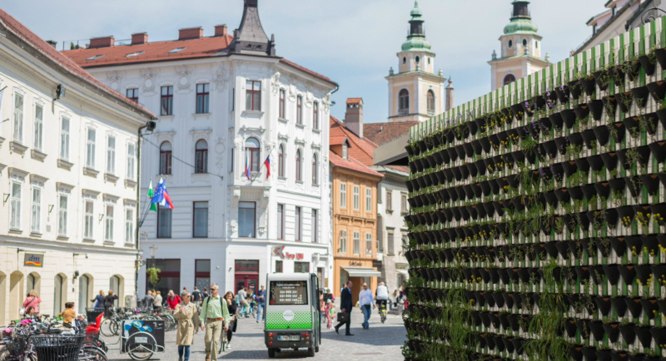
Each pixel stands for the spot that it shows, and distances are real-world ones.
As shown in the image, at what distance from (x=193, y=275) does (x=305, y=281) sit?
29.2 meters

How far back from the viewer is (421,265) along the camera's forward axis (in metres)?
12.5

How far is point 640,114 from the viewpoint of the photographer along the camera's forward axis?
7184 millimetres

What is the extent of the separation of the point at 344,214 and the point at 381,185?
23.4 feet

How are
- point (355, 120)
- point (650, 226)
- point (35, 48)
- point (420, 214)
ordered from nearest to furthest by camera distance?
1. point (650, 226)
2. point (420, 214)
3. point (35, 48)
4. point (355, 120)

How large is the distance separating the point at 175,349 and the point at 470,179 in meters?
16.2

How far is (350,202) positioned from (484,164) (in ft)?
174

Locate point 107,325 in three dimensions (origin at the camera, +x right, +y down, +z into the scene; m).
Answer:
(-8.23, 5.27, 31.28)

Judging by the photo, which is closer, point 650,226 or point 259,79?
point 650,226

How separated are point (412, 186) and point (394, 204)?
5728 cm

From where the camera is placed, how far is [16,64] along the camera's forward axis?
1112 inches

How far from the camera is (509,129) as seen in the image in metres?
9.59

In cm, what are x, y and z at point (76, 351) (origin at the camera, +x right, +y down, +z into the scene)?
(-363, 242, 1216)

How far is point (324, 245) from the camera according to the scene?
56.7m

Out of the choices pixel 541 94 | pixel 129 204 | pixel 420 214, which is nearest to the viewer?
pixel 541 94

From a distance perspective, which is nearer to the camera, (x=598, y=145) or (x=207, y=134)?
(x=598, y=145)

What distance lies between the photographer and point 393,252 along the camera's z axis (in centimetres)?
6881

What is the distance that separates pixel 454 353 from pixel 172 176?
4266 cm

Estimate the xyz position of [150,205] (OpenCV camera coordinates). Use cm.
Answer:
(-880, 120, 4138)

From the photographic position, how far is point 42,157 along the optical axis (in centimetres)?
3103

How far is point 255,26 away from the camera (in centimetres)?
5238

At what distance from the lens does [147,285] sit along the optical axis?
51469 millimetres

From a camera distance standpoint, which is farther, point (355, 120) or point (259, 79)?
point (355, 120)
